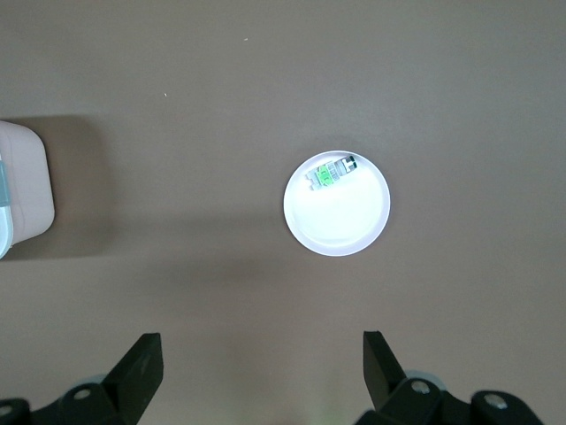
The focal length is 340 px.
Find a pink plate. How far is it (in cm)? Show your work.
Location: (340, 228)
Endpoints: (283, 203), (390, 203)
Size in the image = 390 - 283 = 107 px
Actual size: about 18.5 cm
Depth = focal length * actual size / size in the image = 340 * 18.5 / 107 = 58.8 cm
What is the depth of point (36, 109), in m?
0.602
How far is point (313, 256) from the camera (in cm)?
62.6
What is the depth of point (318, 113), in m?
0.588
